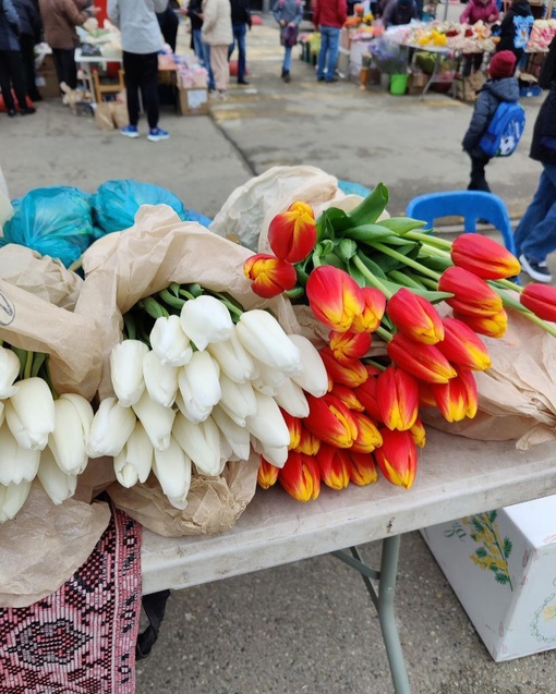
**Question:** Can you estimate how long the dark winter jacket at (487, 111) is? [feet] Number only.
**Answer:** 1.6

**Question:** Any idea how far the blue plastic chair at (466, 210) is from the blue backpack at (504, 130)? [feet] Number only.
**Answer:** 5.2

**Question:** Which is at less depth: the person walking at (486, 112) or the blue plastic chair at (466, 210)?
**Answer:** blue plastic chair

